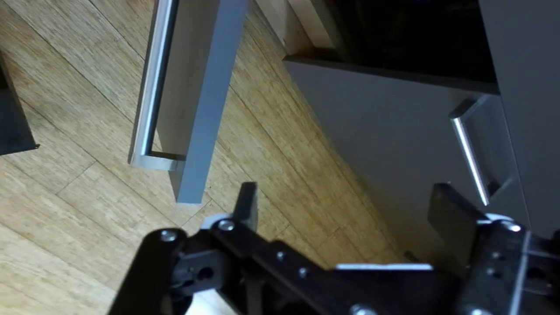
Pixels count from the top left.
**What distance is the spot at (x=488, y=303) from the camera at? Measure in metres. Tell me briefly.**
The depth of the spot at (x=488, y=303) is 0.071 m.

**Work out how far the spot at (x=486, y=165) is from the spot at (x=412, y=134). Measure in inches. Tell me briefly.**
Between the spot at (x=486, y=165) and the spot at (x=412, y=134), the distance is 5.4 in.

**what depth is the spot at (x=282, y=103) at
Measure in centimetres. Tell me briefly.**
The spot at (x=282, y=103) has a depth from the camera of 102.9 cm.

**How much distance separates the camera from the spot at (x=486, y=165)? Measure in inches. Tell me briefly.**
From the viewpoint of this photo, the spot at (x=486, y=165) is 19.1 in away.

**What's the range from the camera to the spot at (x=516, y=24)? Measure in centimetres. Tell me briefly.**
Along the camera's viewing axis, the spot at (x=516, y=24) is 28.6 cm out.

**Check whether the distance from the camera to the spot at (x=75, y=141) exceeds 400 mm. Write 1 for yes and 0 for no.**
1

